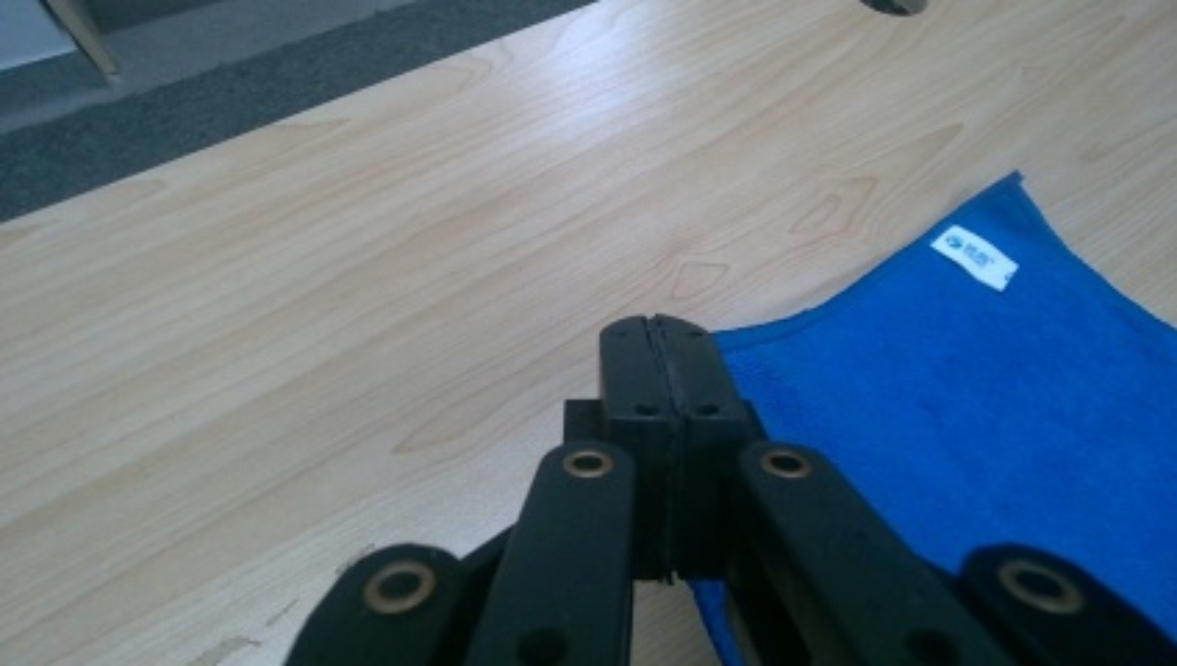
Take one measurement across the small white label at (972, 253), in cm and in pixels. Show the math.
Real size: about 3.4 cm
Endpoints: (944, 233), (1010, 280)
Size in the image = sqrt((1010 - 944)^2 + (280 - 233)^2) = 81 px
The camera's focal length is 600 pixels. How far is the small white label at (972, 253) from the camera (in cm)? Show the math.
Distance = focal length * real size / size in the image = 600 * 3.4 / 81 = 25.2 cm
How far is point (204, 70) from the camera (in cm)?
112.6
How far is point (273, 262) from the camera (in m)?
0.251
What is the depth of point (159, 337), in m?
0.231
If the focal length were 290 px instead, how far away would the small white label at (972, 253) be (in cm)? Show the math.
Distance = focal length * real size / size in the image = 290 * 3.4 / 81 = 12.2 cm
